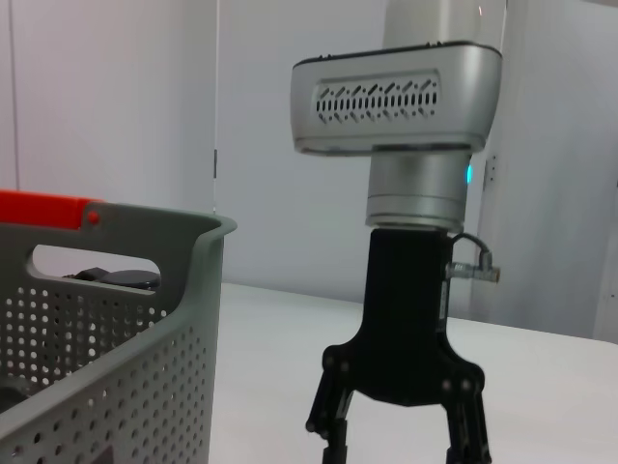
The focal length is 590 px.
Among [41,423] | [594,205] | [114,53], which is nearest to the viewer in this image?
[41,423]

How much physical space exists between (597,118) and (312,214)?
15.97 inches

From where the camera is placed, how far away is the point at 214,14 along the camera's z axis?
84.8 centimetres

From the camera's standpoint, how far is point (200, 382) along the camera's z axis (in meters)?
0.355

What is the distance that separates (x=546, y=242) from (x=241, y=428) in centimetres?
54.2

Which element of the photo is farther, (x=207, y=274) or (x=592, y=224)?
(x=592, y=224)

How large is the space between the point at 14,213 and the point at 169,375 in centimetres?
22.3

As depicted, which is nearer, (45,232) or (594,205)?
(45,232)

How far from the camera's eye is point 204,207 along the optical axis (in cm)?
87.7

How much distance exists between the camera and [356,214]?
2.802 ft

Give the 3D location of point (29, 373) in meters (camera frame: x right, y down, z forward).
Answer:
(-0.214, 0.108, 0.465)

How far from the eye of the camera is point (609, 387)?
0.620 meters

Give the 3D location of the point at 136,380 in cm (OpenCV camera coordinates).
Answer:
(-7.7, 6.7, 27.6)

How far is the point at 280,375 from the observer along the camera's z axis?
599 millimetres

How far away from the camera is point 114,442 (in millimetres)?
266

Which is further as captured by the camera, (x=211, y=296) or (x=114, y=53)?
(x=114, y=53)

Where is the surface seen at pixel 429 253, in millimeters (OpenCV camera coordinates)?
(51, 7, 239)

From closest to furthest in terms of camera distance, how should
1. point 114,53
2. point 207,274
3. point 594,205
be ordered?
point 207,274
point 114,53
point 594,205

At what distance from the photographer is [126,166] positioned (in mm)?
686

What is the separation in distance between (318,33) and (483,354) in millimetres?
475

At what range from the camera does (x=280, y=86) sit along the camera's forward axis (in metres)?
0.843

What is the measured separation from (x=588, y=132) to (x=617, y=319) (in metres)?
0.274
